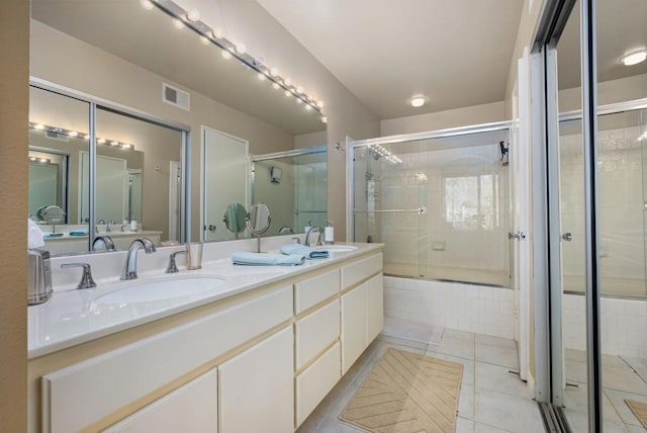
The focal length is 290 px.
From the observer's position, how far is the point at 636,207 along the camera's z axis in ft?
3.76

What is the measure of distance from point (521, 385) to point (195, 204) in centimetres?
220

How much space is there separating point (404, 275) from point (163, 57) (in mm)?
2774

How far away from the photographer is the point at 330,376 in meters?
1.55

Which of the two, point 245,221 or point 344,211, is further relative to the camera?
point 344,211

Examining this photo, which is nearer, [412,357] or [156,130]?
[156,130]

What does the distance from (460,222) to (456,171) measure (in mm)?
606

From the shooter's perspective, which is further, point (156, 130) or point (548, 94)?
point (548, 94)

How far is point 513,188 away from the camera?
246cm

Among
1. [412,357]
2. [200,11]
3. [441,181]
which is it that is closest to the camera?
[200,11]

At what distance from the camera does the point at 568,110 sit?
1.33m

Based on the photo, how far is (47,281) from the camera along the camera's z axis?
2.74 feet

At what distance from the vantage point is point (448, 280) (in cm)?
281

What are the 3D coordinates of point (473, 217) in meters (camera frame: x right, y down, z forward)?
(1.74, 0.01, 3.36)

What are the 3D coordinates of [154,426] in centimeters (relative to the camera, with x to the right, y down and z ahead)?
(-42, 52, 71)

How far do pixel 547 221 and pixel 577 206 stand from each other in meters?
0.38

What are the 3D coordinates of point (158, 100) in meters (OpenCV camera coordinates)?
(-0.77, -0.54, 1.35)

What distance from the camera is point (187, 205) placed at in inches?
57.9

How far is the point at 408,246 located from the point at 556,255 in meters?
2.01

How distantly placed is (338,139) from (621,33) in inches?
83.3

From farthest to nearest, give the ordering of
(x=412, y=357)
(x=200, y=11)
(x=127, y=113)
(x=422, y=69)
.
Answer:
(x=422, y=69)
(x=412, y=357)
(x=200, y=11)
(x=127, y=113)

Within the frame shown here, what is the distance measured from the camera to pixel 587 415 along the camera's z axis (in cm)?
109

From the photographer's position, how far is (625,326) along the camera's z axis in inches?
40.9
